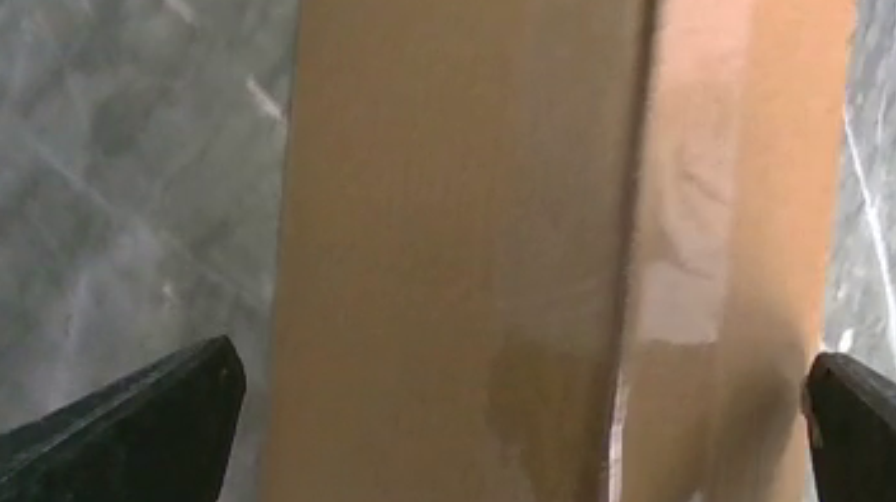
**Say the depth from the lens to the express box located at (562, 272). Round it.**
5 inches

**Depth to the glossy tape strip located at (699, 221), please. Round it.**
5 inches

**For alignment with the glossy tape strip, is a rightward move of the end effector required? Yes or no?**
yes

